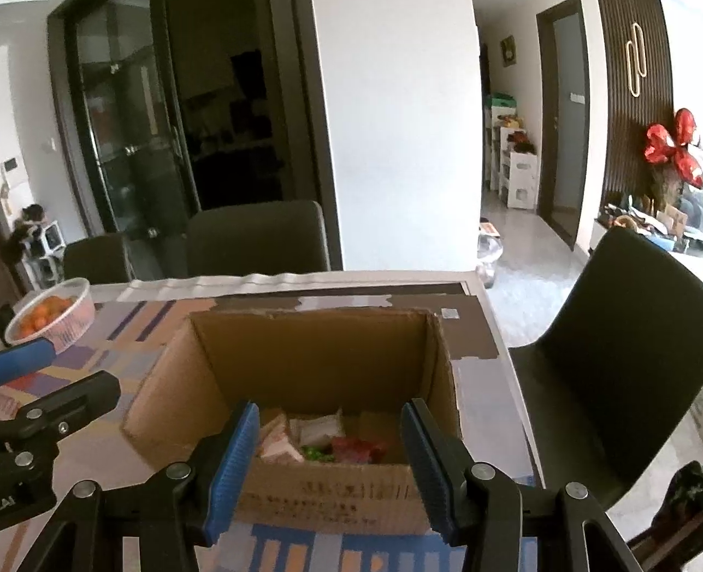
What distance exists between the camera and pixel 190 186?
1516 mm

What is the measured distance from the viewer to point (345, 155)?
4.156 feet

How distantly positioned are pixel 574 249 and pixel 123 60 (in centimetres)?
328.6

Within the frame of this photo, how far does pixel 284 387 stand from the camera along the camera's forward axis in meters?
0.340

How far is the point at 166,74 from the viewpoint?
1.207 metres

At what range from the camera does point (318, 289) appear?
62.7 cm

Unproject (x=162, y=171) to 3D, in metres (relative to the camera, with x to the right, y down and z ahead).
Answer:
(-0.975, -0.622, 1.500)

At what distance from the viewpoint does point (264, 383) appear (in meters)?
0.340

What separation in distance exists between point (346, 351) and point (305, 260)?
0.497 m

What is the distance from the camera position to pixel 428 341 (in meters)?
0.286

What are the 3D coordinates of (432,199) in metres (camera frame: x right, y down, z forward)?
(0.334, -0.356, 1.322)

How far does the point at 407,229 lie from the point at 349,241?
255mm

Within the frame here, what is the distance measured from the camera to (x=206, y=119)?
145.8 centimetres

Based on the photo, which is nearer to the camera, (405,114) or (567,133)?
(405,114)

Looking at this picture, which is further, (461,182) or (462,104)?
(461,182)

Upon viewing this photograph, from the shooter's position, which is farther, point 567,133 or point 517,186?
point 517,186

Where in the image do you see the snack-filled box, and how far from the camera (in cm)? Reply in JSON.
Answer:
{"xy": [325, 497], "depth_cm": 18.6}

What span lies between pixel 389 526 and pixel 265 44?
5.676ft
